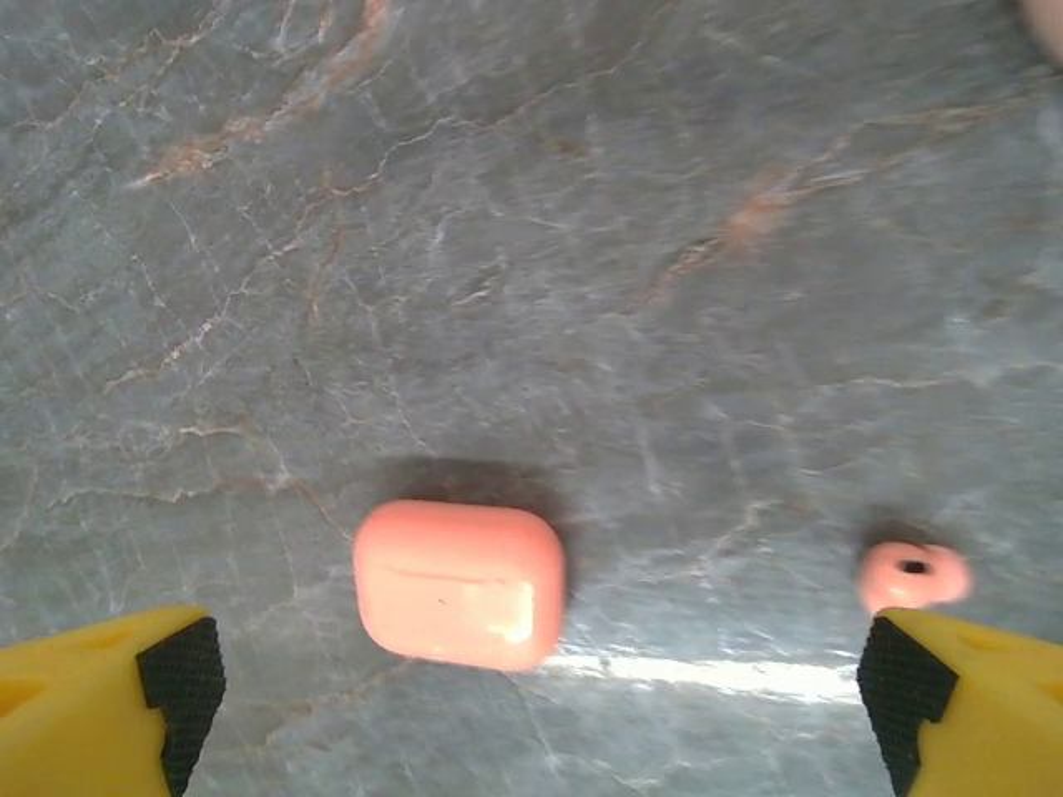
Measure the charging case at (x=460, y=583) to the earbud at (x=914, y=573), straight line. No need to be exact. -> Around 11 cm.
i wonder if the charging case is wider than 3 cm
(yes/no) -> Yes.
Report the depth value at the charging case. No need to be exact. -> Around 17 cm.
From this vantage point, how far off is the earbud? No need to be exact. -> Around 15 cm.
